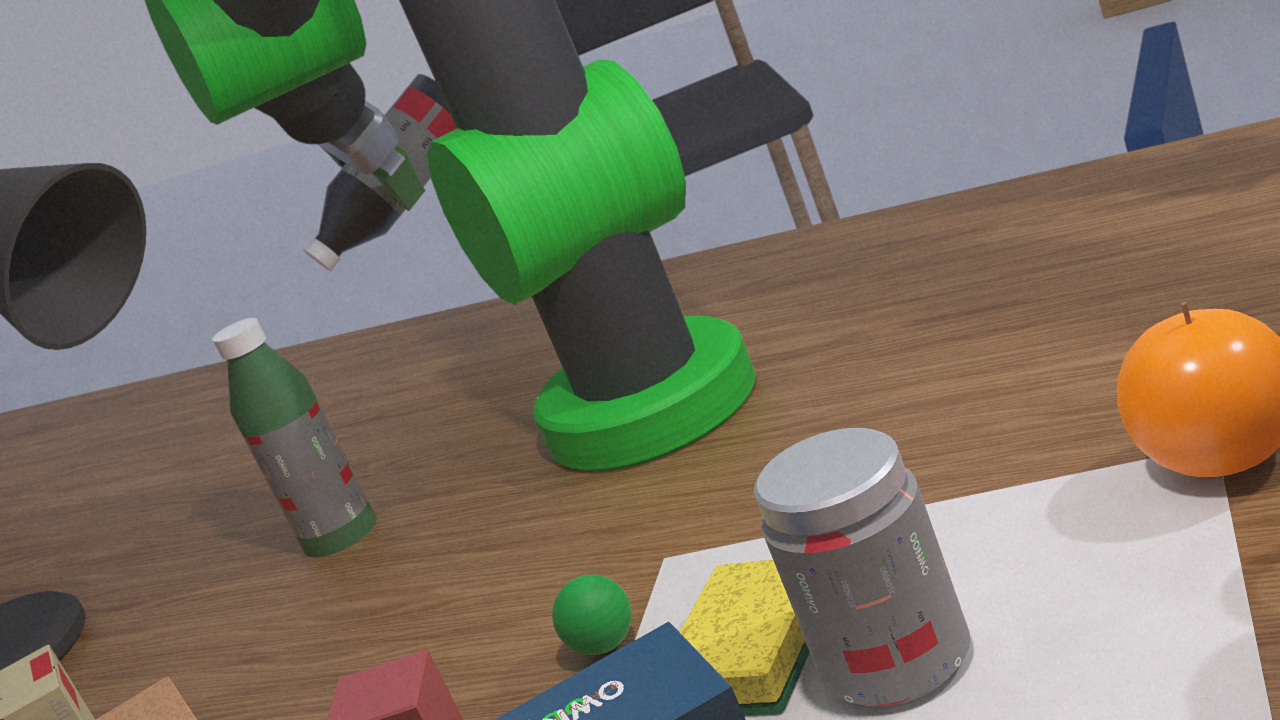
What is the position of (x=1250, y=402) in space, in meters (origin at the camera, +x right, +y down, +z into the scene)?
(0.267, 0.019, 0.698)

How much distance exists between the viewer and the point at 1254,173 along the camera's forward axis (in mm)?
1030

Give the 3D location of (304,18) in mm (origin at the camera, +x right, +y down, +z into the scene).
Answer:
(-231, -235, 1101)

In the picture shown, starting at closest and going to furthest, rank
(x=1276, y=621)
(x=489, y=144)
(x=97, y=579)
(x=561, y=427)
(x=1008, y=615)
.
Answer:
(x=1276, y=621) < (x=1008, y=615) < (x=489, y=144) < (x=561, y=427) < (x=97, y=579)

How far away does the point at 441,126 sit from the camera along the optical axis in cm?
135.9

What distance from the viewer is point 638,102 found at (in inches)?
37.24

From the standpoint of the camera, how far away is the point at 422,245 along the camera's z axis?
13.813 feet

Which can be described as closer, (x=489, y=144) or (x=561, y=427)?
(x=489, y=144)

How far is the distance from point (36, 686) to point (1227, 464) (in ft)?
1.98

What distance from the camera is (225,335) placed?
3.257ft

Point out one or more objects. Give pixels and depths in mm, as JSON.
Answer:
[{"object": "bottle", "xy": [366, 196], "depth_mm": 1341}, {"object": "ball", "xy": [591, 614], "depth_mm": 779}]

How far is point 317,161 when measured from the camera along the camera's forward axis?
5773 mm

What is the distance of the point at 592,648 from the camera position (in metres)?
0.79

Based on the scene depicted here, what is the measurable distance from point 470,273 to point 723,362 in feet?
9.45

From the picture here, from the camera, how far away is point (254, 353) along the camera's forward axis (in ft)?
3.26

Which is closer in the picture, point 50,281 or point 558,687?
point 558,687

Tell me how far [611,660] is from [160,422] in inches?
34.10

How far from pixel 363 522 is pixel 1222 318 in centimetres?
55.8
